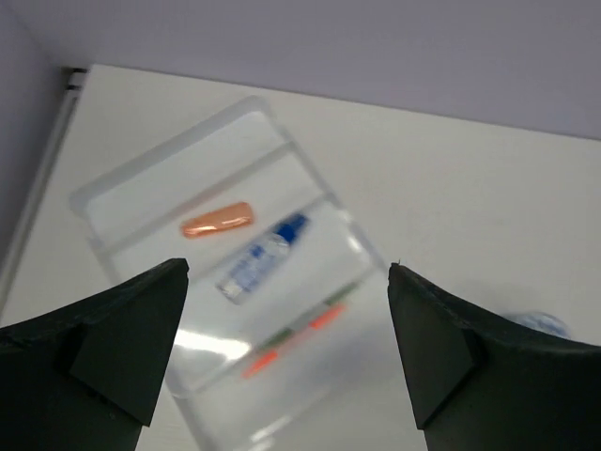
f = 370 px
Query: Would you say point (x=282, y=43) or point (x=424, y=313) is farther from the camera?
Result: point (x=282, y=43)
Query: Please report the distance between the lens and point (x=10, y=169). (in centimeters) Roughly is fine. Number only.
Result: 45
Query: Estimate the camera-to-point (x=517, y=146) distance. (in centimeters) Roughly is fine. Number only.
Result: 50
